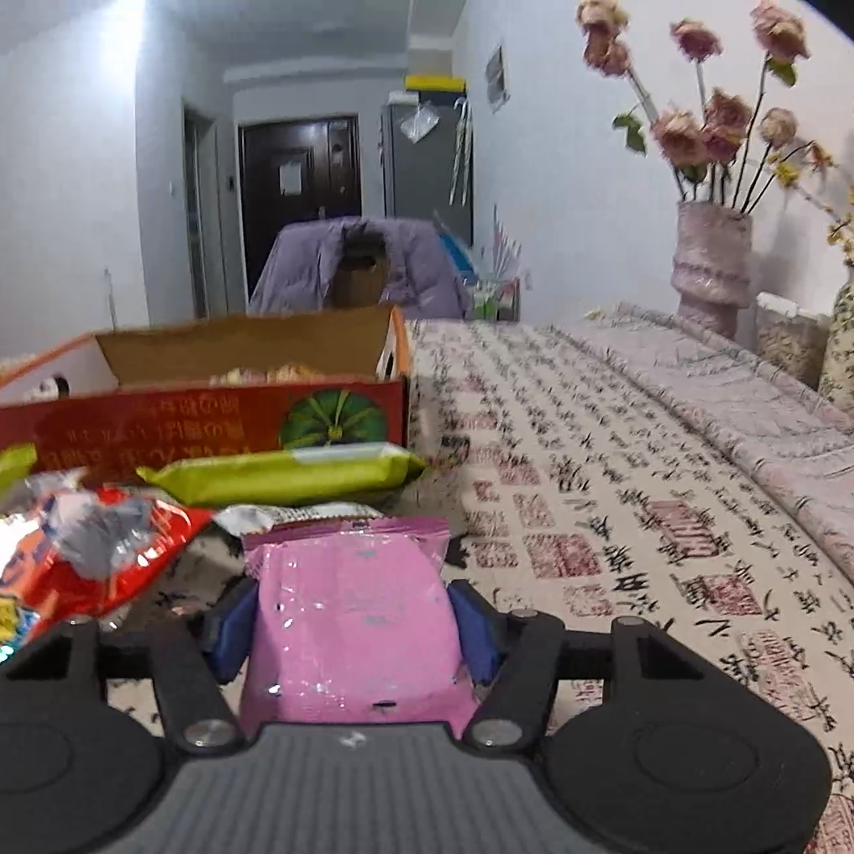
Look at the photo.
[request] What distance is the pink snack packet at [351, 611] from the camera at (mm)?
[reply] 122 mm or so.
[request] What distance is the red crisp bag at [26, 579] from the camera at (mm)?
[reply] 152 mm or so.
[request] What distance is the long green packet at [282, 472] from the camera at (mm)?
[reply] 208 mm or so.
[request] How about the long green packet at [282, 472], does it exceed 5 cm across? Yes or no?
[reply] no
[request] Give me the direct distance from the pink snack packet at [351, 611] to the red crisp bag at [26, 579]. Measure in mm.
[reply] Approximately 128 mm.
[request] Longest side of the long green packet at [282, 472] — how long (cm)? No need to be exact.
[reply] close to 11 cm
